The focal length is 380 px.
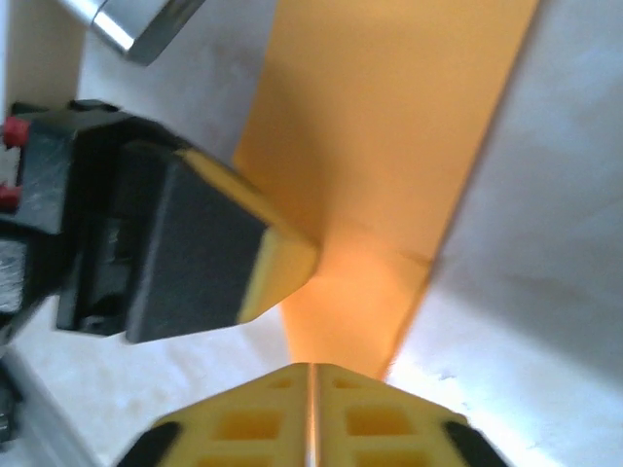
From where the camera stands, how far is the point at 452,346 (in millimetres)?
129

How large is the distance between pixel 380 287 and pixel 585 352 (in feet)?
0.211

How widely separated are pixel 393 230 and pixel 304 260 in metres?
0.034

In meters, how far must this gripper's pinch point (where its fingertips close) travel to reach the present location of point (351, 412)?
0.025

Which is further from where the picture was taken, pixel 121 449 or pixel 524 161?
pixel 121 449

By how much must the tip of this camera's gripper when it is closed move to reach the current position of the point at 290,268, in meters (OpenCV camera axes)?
(-0.008, -0.025, 0.041)

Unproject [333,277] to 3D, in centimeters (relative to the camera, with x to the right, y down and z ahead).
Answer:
(0.9, 1.6, 15.1)

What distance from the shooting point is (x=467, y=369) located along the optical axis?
0.417 feet

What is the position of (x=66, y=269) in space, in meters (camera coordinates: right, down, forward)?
(-0.070, 0.009, 0.108)

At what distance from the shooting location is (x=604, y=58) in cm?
10.2

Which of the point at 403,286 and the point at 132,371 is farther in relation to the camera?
the point at 132,371

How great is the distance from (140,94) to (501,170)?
0.609 ft

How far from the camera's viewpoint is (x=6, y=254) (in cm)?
8.2

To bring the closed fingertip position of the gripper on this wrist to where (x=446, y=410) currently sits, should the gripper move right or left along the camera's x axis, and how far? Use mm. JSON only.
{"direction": "right", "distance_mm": 23}

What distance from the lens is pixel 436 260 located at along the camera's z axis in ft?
0.425

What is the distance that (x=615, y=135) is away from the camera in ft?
0.335

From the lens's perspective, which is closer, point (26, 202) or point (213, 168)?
point (26, 202)

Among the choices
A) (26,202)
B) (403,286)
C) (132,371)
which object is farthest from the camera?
(132,371)

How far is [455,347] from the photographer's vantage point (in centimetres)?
12.9

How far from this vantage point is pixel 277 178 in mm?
162

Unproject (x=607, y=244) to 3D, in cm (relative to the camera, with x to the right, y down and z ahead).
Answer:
(8.2, 0.2, 10.5)

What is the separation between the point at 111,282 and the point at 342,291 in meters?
0.081

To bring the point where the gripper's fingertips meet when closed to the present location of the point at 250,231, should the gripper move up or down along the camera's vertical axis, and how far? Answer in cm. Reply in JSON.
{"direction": "up", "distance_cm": 3.7}

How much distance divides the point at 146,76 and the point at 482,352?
20.6 cm

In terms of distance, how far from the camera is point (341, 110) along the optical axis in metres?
0.144

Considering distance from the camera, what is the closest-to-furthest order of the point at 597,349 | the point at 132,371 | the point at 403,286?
the point at 597,349 < the point at 403,286 < the point at 132,371

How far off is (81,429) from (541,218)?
0.314m
